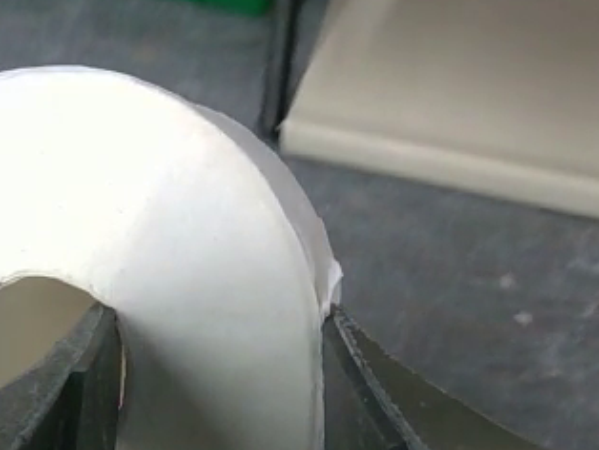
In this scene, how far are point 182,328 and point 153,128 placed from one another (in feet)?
0.121

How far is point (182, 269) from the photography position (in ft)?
0.441

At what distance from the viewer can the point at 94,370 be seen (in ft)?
0.360

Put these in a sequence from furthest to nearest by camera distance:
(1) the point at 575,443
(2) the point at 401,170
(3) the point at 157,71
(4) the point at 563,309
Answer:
1. (3) the point at 157,71
2. (2) the point at 401,170
3. (4) the point at 563,309
4. (1) the point at 575,443

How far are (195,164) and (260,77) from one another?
451 mm

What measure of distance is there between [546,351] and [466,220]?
0.319ft

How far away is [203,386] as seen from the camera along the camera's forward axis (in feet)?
0.448

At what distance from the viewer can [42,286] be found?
144 mm

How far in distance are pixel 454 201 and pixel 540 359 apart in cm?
11.6

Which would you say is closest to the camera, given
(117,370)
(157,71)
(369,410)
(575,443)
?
(369,410)

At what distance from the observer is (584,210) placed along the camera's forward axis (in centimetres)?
48.8

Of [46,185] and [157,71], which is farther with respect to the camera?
[157,71]

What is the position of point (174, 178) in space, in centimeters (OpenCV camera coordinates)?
(-2.3, -0.8, 13.3)

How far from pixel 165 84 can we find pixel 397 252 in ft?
0.746

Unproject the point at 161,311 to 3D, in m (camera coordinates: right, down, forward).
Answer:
(-0.025, 0.016, 0.135)

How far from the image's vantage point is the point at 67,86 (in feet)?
0.432

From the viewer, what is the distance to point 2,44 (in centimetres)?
61.7

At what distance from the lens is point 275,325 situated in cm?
13.5

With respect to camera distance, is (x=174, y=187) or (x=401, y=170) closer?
(x=174, y=187)

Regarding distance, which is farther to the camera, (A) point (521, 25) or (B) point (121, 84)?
(A) point (521, 25)

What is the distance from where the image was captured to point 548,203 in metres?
0.492

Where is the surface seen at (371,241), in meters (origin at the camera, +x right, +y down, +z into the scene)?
(0.047, 0.011, 0.503)
